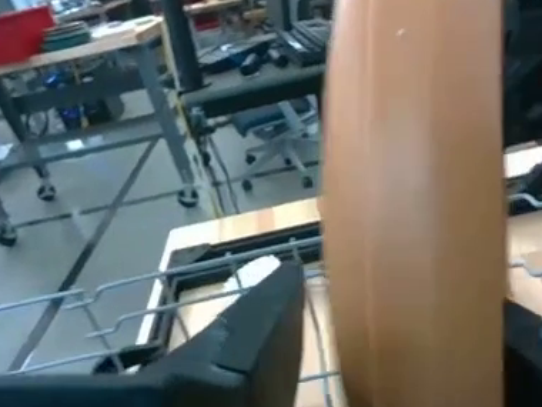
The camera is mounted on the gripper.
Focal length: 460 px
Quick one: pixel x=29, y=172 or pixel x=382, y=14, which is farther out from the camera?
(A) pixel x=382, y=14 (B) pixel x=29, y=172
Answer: B
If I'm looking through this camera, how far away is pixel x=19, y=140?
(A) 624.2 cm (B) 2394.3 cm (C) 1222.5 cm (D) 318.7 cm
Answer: D
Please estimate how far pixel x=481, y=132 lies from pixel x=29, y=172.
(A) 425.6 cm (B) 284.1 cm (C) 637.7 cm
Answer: A
